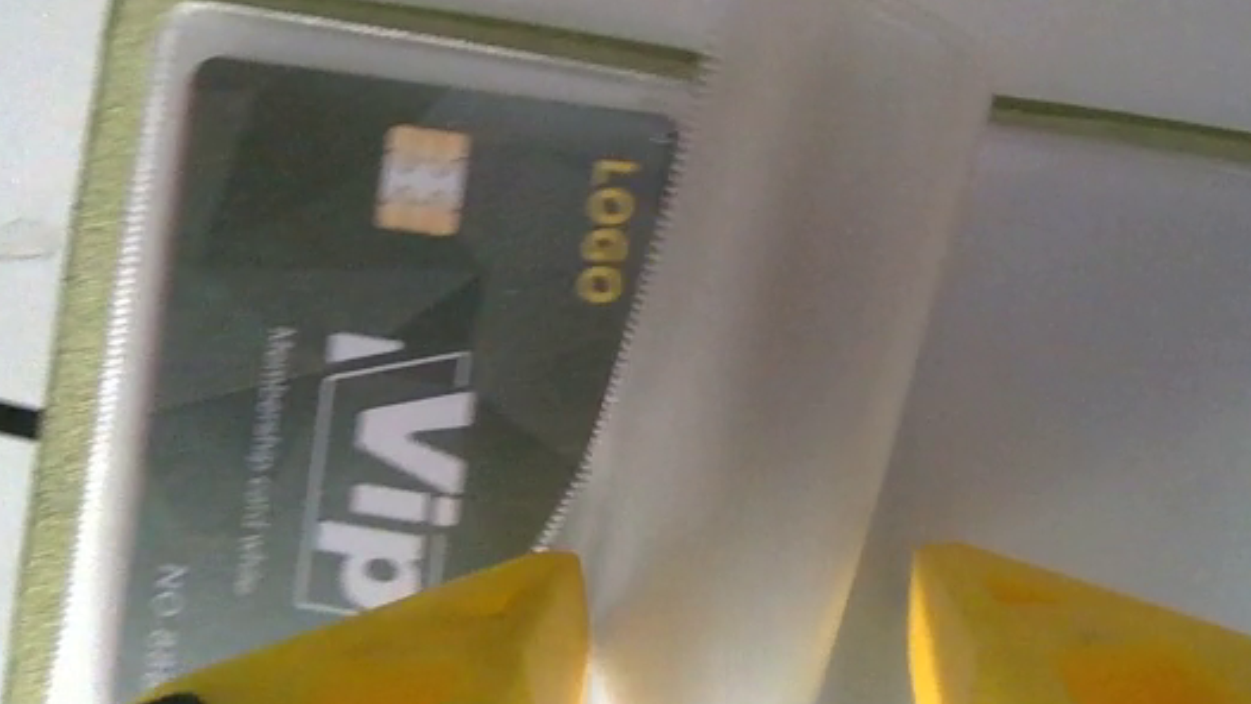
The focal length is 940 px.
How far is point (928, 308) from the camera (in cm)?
10.7
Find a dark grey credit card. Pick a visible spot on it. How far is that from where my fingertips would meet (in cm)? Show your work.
Where the fingertips would meet: at (745, 601), depth ≈ 9.3 cm
Dark grey credit card: at (405, 262), depth ≈ 10.0 cm
Ahead = object depth − fingertip depth = 10.0 − 9.3 = 0.7 cm
Right of the fingertips ≈ -3.6 cm
Down from the fingertips ≈ -3.4 cm
Straight-line distance = √(ahead² + right² + down²) = √(0.7² + (-3.6)² + (-3.4)²) = 5.0 cm
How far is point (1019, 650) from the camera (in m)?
0.069
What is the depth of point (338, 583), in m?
0.101
